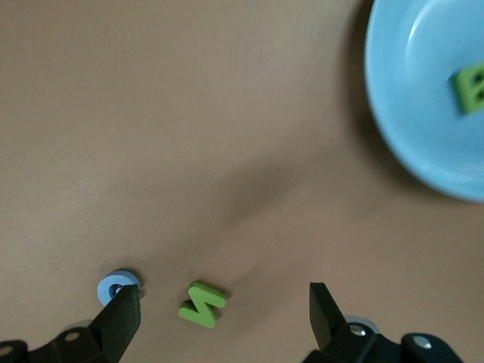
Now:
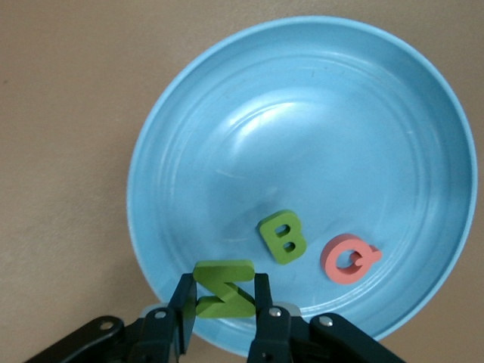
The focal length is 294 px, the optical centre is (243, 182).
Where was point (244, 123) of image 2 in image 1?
out of view
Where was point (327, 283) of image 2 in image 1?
out of view
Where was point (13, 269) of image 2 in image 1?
[226, 104]
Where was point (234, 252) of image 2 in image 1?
[425, 102]
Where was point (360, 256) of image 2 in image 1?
out of view
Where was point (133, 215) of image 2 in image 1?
[371, 37]
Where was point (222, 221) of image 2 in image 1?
[420, 71]
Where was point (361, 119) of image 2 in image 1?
out of view
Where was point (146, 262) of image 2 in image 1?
[373, 84]
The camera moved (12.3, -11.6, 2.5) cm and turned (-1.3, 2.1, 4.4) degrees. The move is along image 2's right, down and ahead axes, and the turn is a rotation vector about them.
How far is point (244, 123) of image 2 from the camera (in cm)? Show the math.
Match in image 1: out of view, so can't triangulate
Estimated depth ≈ 17.1 cm
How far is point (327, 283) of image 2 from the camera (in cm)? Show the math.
Match in image 1: out of view, so can't triangulate
Estimated depth ≈ 19.3 cm
